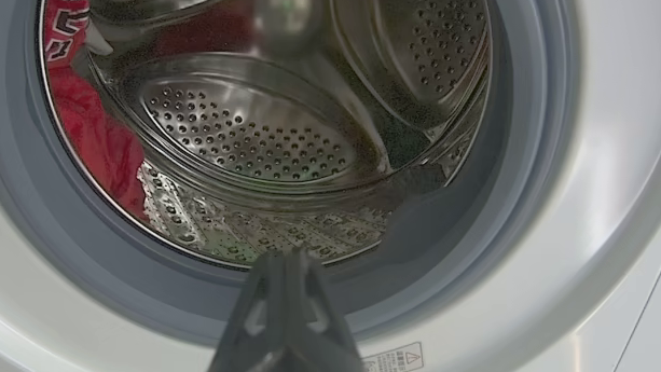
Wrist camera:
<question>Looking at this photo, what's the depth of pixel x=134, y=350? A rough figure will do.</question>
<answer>about 38 cm</answer>
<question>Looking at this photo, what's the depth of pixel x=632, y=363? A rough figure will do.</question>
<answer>about 37 cm</answer>
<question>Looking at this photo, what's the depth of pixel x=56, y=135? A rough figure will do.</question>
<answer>about 38 cm</answer>
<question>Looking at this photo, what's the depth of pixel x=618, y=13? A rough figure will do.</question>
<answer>about 28 cm</answer>
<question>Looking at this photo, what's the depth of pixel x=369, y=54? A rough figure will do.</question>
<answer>about 66 cm</answer>
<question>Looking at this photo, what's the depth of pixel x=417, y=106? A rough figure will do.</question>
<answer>about 67 cm</answer>
